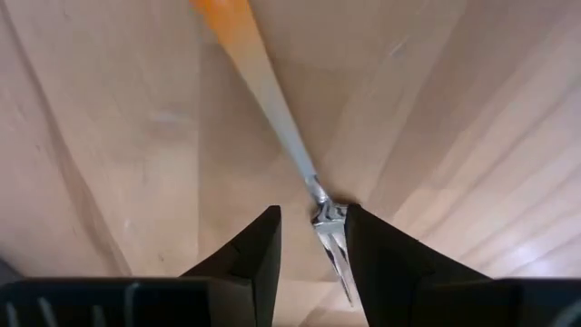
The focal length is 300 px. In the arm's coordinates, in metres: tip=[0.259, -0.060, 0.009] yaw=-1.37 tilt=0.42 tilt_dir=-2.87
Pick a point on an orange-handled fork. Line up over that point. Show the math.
Orange-handled fork: at (271, 100)
Where the gripper would land: (312, 173)
Offset right in the picture ~ -0.016 m
Offset up in the picture ~ 0.037 m
Picture right, in the arm's axes = (cos(yaw), sin(yaw)) = (cos(-1.37), sin(-1.37)) = (0.199, -0.980)
Picture up, in the arm's axes = (-sin(yaw), cos(yaw)) = (0.980, 0.199)
Move = offset right * picture right + offset up * picture up = -0.016 * (0.199, -0.980) + 0.037 * (0.980, 0.199) = (0.033, 0.023) m
New position = tip + move = (0.259, -0.060) + (0.033, 0.023) = (0.292, -0.037) m
Length of the move = sqrt(0.033**2 + 0.023**2) = 0.040 m
Lined up already (within 0.02 m)? 0.040 >= 0.02, so no
